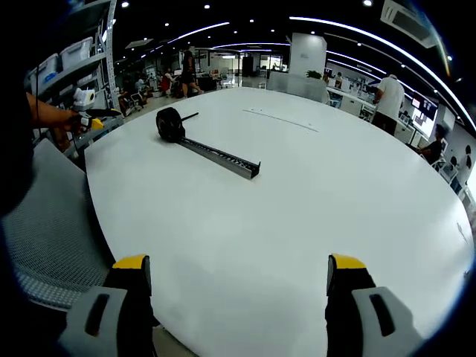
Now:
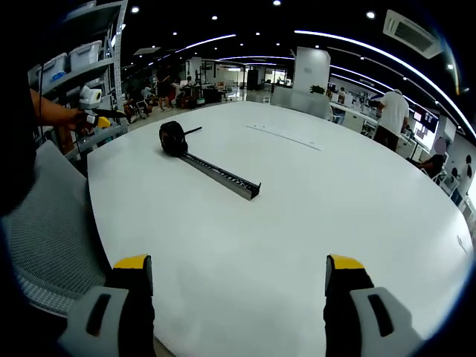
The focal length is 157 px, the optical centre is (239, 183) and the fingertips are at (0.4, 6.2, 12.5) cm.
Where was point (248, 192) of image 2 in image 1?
[248, 171]
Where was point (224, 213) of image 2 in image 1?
[224, 194]
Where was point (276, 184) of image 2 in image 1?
[275, 165]
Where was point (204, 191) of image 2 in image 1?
[203, 173]
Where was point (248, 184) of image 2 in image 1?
[248, 163]
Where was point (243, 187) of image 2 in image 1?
[243, 167]
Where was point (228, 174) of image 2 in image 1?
[227, 155]
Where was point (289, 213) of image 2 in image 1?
[289, 191]
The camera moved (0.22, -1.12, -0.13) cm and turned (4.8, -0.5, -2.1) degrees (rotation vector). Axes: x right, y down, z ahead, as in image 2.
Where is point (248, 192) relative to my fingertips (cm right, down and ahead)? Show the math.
In image 1: (248, 171)
Lens distortion: small
With the camera's turn undone = (248, 171) rotated by (-4.8, 0.5, 2.1) degrees = (250, 185)
Parallax in y = 185 - 192 = -7 px, too small to triangulate
Depth by eye ~ 26.5 cm
Right of the camera = (x - centre x) * depth / focal length = (248 - 239) * 26.5 / 157 = 1.5 cm
Down from the camera = (y - centre y) * depth / focal length = (192 - 183) * 26.5 / 157 = 1.5 cm
From the fingertips = (right, down, depth) - fingertips = (1.5, 1.5, 26.5) - (0.4, 6.2, 12.5) = (1.1, -4.7, 14.0) cm
Between the fingers? no
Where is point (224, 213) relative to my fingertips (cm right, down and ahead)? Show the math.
In image 1: (224, 194)
Lens distortion: small
With the camera's turn undone = (224, 194) rotated by (-4.8, 0.5, 2.1) degrees = (225, 207)
Parallax in y = 207 - 213 = -6 px, too small to triangulate
Depth by eye ~ 24.2 cm
Right of the camera ~ -2.4 cm
Down from the camera ~ 4.8 cm
From the fingertips = (right, down, depth) - fingertips = (-2.4, 4.8, 24.2) - (0.4, 6.2, 12.5) = (-2.8, -1.4, 11.7) cm
Between the fingers? no
